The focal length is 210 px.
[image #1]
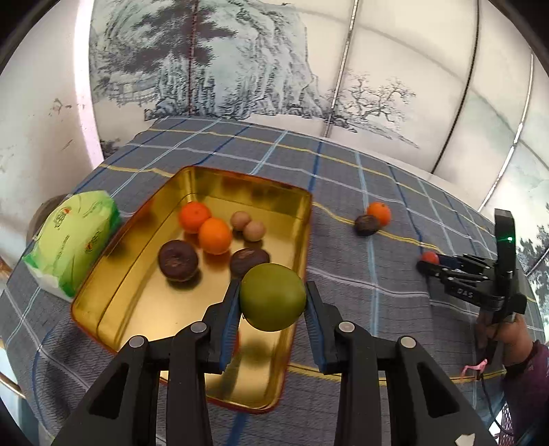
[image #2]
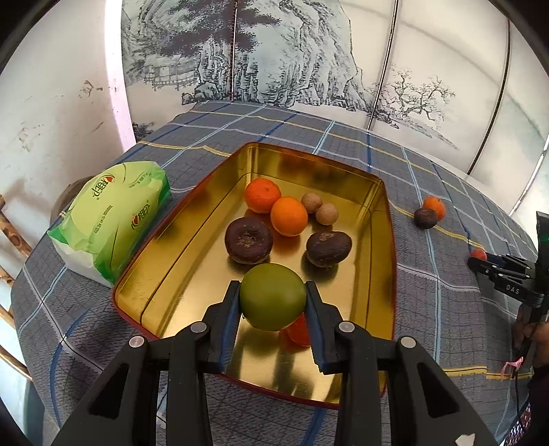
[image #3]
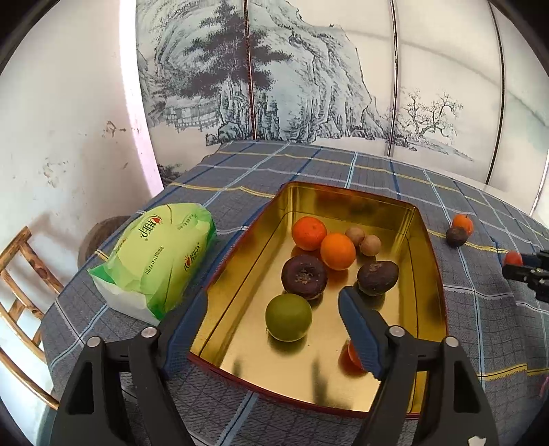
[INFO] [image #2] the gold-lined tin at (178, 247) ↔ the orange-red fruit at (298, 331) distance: 12 centimeters
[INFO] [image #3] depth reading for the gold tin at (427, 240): 18 centimeters
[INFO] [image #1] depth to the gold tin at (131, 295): 17 centimeters
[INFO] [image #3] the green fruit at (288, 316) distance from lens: 14 centimeters
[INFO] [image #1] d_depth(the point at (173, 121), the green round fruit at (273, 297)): 44 centimeters
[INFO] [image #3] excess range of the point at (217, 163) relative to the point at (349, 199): 24 centimeters
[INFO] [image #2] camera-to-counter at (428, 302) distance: 17 centimeters
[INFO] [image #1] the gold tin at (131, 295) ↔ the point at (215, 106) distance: 67 centimeters
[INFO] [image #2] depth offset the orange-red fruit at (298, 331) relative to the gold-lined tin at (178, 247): -5 centimeters
